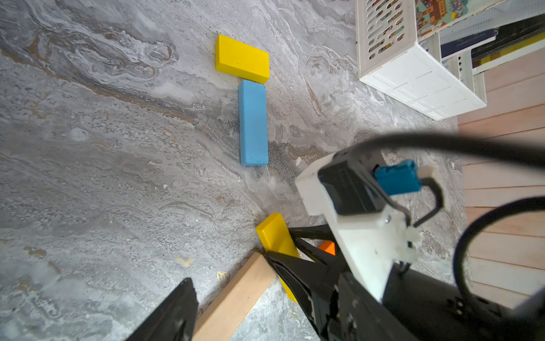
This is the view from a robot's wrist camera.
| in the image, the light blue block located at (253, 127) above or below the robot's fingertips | Above. |
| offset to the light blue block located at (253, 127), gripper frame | Left: 15 mm, up: 37 mm and forward: 142 mm. |
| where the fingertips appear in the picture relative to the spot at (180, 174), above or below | Below. |
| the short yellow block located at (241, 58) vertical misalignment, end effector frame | Up: 99 mm. |
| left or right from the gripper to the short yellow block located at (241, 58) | Left. |
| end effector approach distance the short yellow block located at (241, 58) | 174 mm. |
